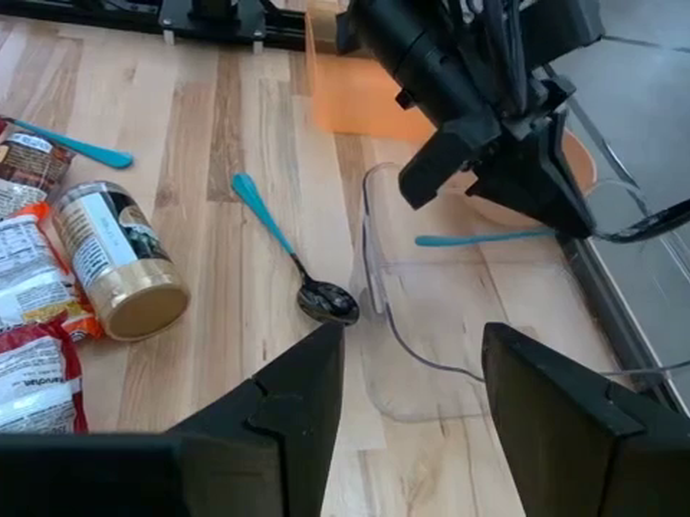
Q: Tell me the distance from the viewpoint to the teal-handled spoon located at 659,221. Roughly is fine.
A: 252 mm
Q: Distance between the surface at 318,450 and the teal-handled spoon located at 659,221 please
Roughly is fine.
A: 256 mm
Q: Any idea how far the surface at 125,150 is from the surface at 603,115? Roughly is fine.
A: 2585 mm
Q: Let me know the depth of the surface at 125,150. Roughly is fine.
A: 462 mm
Q: Does the surface at 32,158 or the surface at 318,450 sit farther from the camera?
A: the surface at 32,158
Q: What's the z-distance of the surface at 180,297 from the camera? Roughly is fine.
A: 335 mm
Q: which is deeper the surface at 302,94 or the surface at 30,92
A: the surface at 302,94
Q: Tell me the distance from the camera to the surface at 603,115. Roughly is fine.
A: 2399 mm
